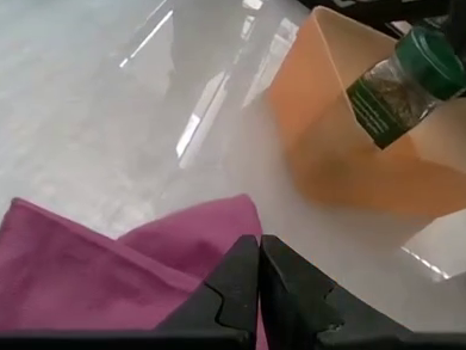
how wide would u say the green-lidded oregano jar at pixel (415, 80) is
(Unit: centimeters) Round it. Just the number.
4
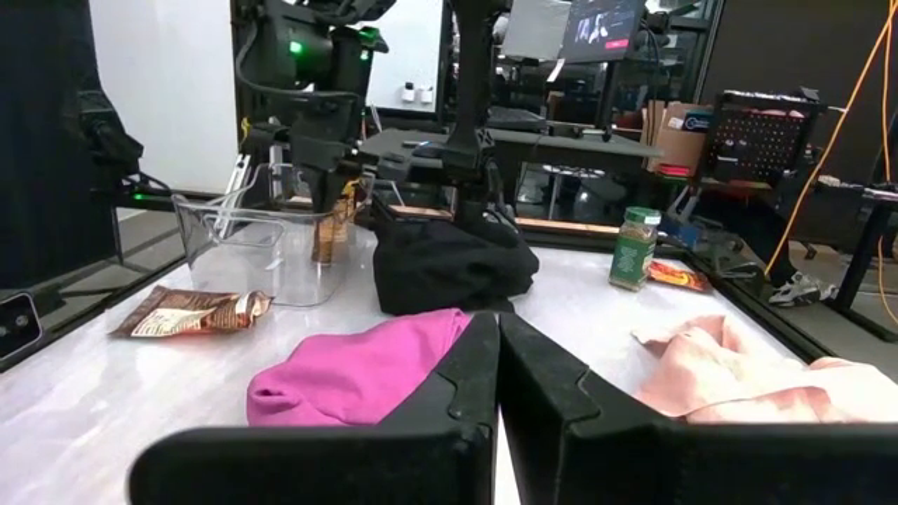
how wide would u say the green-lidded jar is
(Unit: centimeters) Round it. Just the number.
5
